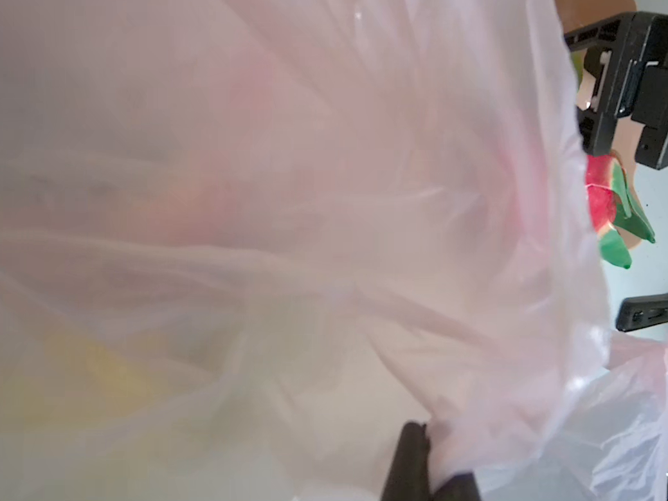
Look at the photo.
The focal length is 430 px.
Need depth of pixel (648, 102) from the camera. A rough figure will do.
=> It's roughly 18 centimetres from the lens.
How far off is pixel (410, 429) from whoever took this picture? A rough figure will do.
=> Its depth is about 9 centimetres.
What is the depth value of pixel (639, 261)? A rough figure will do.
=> The depth is 41 centimetres.
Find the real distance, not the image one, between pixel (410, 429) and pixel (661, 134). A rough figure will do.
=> About 18 centimetres, straight-line.
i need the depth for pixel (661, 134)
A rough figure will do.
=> Maybe 17 centimetres.
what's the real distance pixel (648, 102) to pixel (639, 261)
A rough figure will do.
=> roughly 31 centimetres
